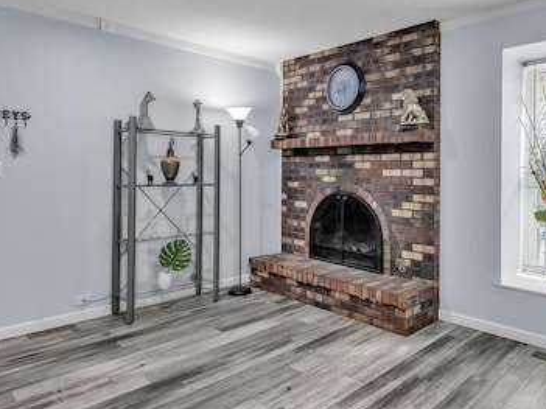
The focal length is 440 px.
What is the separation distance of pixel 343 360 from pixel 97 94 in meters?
2.74

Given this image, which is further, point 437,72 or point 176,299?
point 176,299

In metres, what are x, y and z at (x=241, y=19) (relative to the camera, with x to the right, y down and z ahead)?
(-0.22, -1.44, 3.40)

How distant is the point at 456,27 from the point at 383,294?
210 cm

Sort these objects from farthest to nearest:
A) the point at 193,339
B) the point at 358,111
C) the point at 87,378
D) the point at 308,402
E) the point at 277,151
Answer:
the point at 277,151, the point at 358,111, the point at 193,339, the point at 87,378, the point at 308,402

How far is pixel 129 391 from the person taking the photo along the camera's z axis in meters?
2.59

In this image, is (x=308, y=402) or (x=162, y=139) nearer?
(x=308, y=402)

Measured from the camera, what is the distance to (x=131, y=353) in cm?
309

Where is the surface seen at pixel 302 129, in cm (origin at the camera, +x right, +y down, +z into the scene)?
(32, -76, 444)

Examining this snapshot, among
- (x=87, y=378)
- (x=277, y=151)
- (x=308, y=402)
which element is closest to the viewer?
(x=308, y=402)

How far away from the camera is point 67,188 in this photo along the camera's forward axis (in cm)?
364

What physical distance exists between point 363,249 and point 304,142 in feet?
3.90

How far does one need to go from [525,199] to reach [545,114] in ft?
2.14

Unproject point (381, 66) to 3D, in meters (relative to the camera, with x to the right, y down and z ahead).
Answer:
(0.95, -1.19, 3.63)

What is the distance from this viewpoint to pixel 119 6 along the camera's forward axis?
10.9ft

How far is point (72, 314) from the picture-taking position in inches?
147

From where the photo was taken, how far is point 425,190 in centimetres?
338

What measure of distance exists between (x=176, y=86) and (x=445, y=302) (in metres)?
2.97

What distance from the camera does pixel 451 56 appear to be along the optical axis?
3.16 meters

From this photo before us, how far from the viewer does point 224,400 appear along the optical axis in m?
2.42

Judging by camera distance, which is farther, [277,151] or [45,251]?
[277,151]

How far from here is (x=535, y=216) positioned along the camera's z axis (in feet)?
9.03

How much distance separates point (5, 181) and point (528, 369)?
364 centimetres
